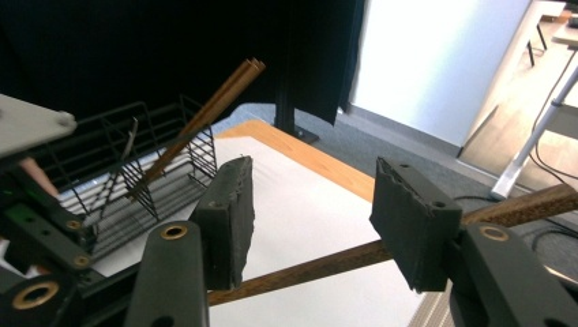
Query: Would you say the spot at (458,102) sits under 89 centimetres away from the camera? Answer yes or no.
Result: no
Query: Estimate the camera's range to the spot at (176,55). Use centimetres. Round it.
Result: 119
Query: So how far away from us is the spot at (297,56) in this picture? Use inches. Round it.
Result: 59
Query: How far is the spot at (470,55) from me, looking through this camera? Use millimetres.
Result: 1411
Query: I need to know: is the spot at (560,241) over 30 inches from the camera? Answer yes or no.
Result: yes
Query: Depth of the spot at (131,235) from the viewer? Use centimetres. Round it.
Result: 38
